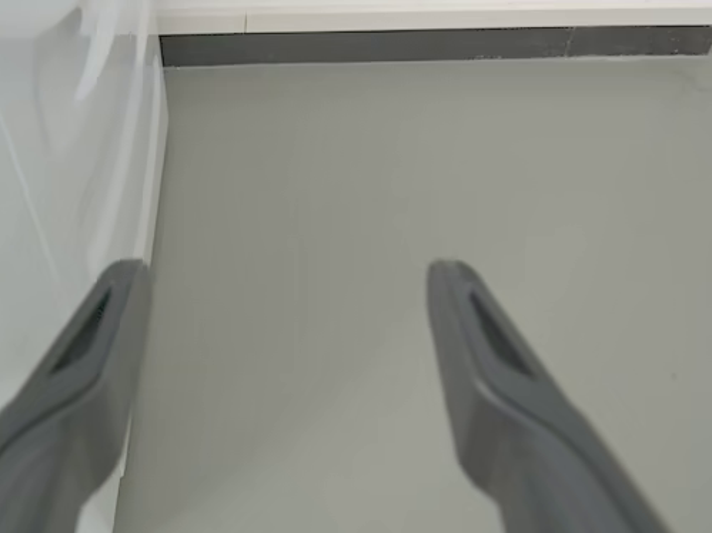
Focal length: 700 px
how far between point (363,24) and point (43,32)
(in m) I'd say 0.560 m.
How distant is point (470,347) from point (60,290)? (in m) approx 0.292 m
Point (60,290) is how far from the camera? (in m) Depth: 0.341 m.
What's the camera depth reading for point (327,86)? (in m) Somewhere near 0.849 m.
